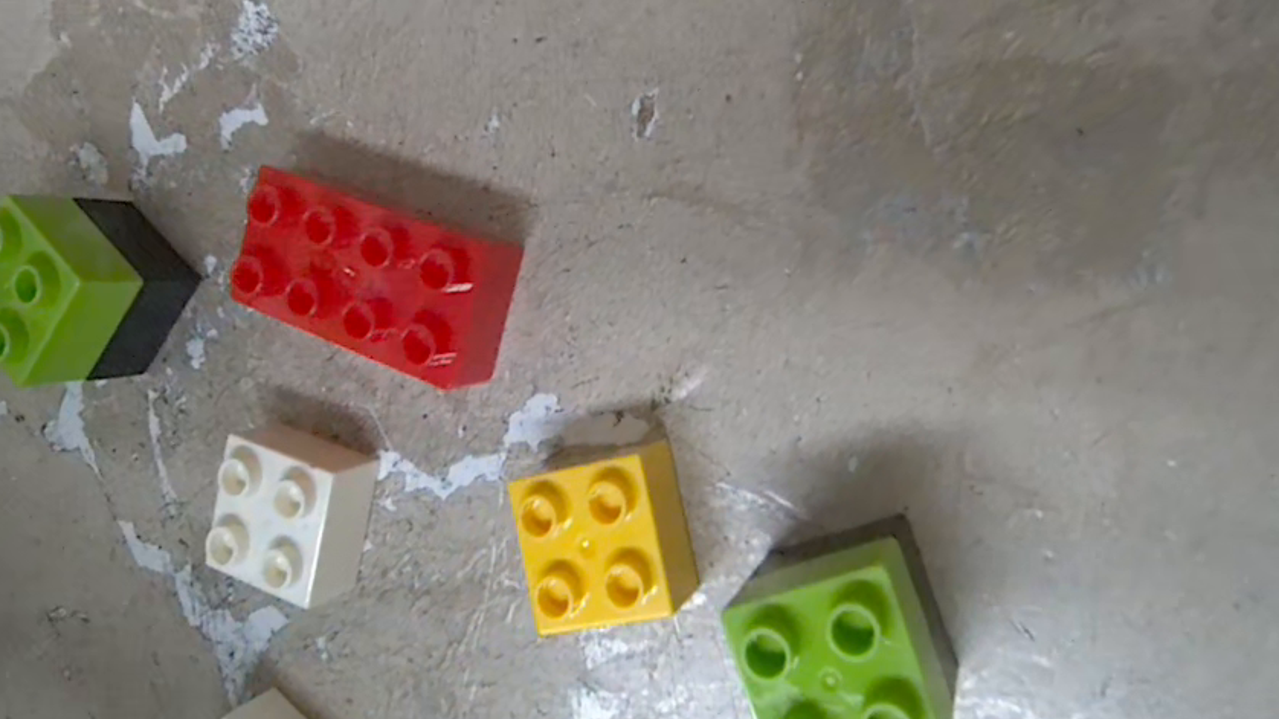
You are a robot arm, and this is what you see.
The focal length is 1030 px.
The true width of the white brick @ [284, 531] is thirty-six millimetres.
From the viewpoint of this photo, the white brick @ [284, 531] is two hundred forty-five millimetres away.
